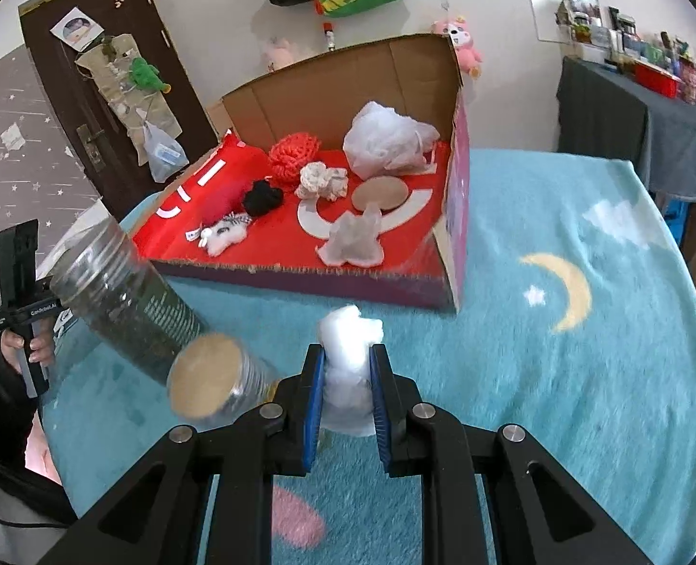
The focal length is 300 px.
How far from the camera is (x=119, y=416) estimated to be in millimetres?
183

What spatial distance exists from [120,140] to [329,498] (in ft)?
5.304

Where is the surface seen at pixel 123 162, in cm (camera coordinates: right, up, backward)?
(-109.1, 58.3, -104.5)

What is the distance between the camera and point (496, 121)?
3.170 feet

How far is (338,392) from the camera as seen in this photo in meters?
0.110

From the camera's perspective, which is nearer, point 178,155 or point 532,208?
point 532,208

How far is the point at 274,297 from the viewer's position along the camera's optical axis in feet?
0.743

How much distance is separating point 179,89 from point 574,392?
6.296ft

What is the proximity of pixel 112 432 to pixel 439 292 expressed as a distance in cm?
28.7

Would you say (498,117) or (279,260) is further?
(498,117)

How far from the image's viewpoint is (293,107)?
1.174 ft

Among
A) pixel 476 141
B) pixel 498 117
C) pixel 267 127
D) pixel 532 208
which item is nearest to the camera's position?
pixel 532 208

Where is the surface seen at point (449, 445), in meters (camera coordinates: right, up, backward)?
(0.026, -0.041, -0.064)

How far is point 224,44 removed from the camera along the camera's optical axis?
1.042m

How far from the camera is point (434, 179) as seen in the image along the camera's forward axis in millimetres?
271

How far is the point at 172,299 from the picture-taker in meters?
0.155

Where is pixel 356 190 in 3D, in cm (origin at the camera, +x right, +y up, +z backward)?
(0.8, 9.0, -28.0)

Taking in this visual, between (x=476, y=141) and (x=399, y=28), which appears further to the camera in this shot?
(x=476, y=141)

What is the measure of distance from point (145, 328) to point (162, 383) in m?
0.052

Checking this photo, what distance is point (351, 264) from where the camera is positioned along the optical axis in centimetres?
21.5

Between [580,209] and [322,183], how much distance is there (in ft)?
0.774

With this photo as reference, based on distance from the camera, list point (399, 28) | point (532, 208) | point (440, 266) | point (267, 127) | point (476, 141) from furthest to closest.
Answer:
1. point (476, 141)
2. point (399, 28)
3. point (267, 127)
4. point (532, 208)
5. point (440, 266)

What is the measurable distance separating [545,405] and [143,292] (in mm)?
218
